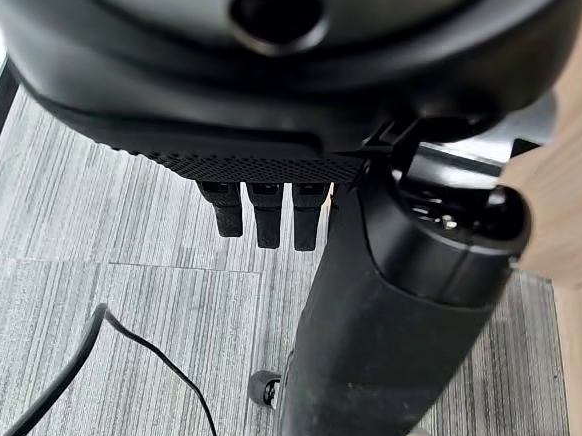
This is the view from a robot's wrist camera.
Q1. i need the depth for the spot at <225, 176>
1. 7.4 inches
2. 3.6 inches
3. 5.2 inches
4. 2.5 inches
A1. 2

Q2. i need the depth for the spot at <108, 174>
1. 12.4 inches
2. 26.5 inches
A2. 2

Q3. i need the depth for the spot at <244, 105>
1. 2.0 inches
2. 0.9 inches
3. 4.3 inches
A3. 1

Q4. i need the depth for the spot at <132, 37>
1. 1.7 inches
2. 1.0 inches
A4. 1

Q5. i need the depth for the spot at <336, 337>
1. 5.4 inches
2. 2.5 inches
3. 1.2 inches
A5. 2

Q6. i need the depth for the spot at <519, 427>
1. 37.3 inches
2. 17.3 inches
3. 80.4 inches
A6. 2

